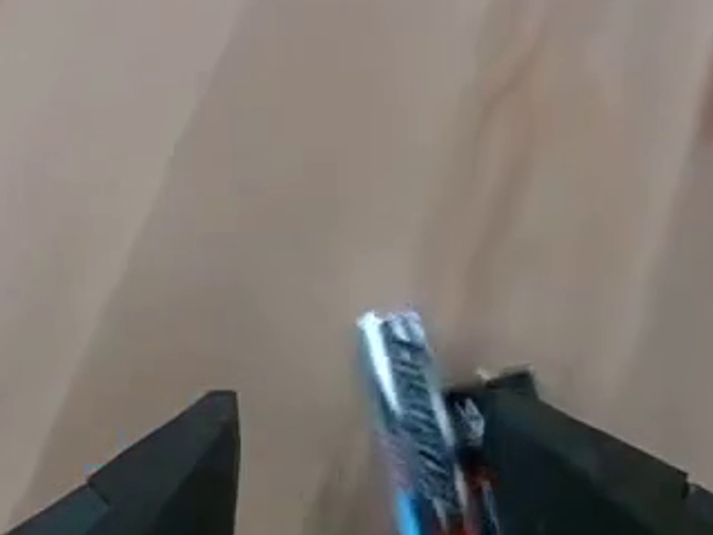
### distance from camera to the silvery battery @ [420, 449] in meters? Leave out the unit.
0.114

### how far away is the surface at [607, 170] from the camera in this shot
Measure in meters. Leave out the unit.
0.135

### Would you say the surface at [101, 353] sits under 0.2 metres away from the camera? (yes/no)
Yes

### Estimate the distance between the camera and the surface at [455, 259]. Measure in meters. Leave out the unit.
0.128

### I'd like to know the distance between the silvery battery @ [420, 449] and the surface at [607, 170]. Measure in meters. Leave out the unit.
0.062

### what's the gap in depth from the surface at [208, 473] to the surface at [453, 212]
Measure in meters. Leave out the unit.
0.050

